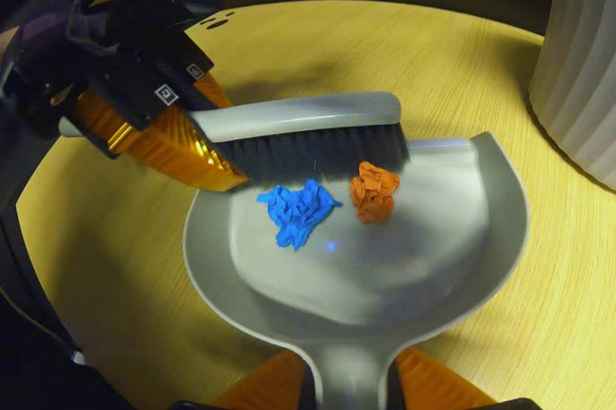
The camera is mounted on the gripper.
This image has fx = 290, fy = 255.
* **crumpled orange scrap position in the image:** <374, 190>
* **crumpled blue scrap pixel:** <299, 211>
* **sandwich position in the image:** no sandwich visible
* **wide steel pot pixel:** not found
